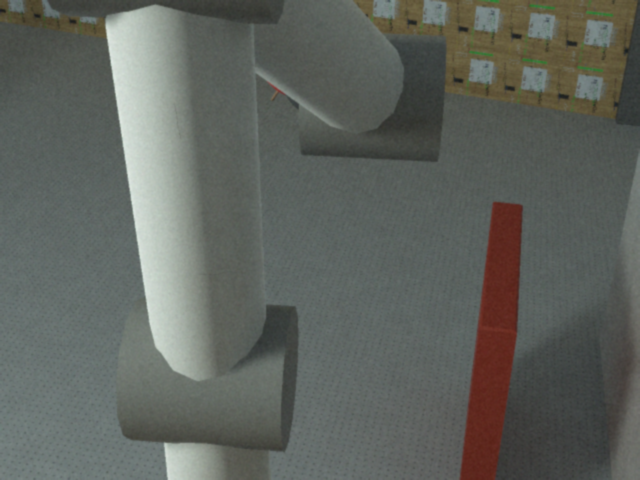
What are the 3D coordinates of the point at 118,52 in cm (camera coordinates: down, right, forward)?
(-7.6, -8.2, 36.1)

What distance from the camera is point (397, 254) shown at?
8.330 feet

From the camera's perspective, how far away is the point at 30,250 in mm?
2533

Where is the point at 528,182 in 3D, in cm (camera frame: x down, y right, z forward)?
(-19.1, 69.3, 295.1)

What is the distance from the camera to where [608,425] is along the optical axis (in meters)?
1.905

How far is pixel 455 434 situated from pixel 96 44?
294.3 cm

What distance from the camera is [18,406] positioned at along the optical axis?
1957 millimetres

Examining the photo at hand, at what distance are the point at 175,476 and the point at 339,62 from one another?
251mm

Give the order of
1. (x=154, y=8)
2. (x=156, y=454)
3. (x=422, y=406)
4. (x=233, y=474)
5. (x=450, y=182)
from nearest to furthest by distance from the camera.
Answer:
(x=154, y=8) → (x=233, y=474) → (x=156, y=454) → (x=422, y=406) → (x=450, y=182)

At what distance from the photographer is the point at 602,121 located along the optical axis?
341.7 centimetres

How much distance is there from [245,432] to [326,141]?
18.6cm

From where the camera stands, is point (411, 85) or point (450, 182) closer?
point (411, 85)

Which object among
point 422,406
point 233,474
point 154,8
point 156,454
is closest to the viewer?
point 154,8

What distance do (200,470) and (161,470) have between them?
136.8 centimetres

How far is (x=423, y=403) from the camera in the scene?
1982mm

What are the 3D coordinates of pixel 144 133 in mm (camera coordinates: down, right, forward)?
(-45, -74, 376)

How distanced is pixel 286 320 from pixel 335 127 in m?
0.131

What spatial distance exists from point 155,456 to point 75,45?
2.795m

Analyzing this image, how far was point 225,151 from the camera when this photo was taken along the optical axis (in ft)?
1.259

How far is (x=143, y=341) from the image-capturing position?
46.5 centimetres

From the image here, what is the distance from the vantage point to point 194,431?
1.537 ft

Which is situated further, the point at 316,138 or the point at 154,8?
the point at 316,138
